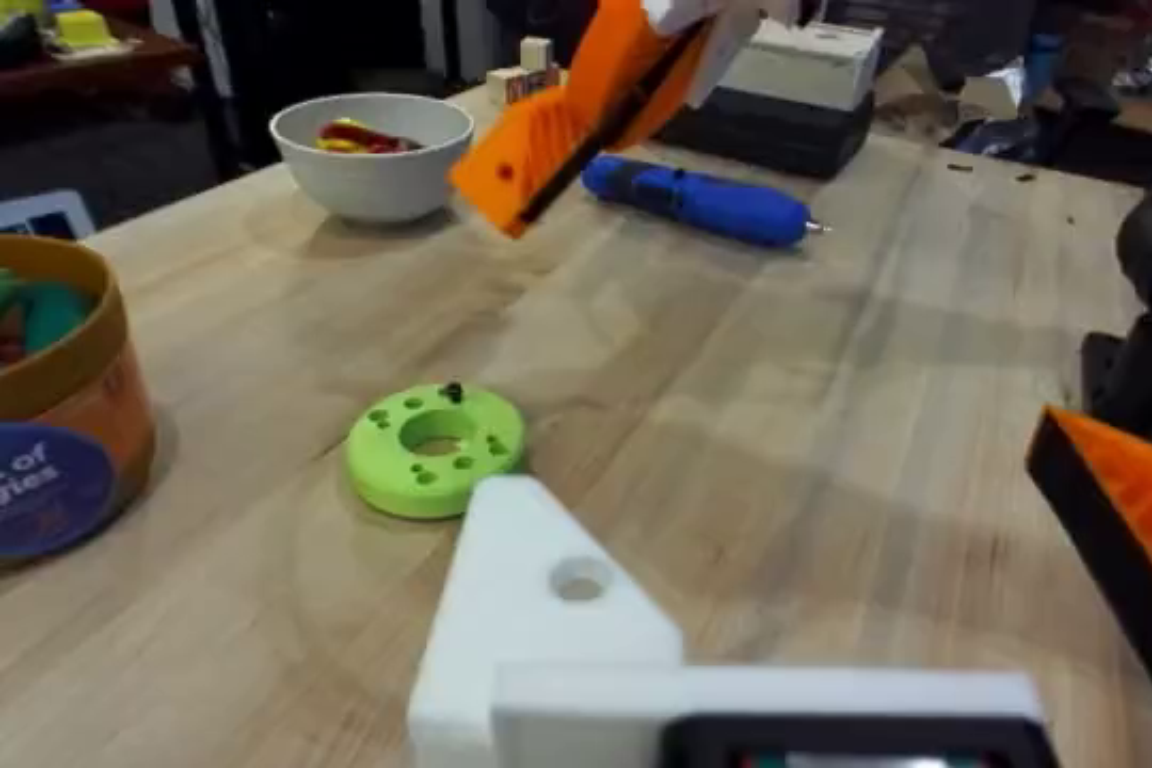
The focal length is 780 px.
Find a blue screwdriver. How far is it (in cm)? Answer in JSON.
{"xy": [756, 214], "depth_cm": 63.0}
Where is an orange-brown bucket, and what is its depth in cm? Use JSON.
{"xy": [77, 436], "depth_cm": 32.2}
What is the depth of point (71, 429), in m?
0.317
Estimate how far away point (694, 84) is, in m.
0.368
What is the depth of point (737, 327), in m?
0.546
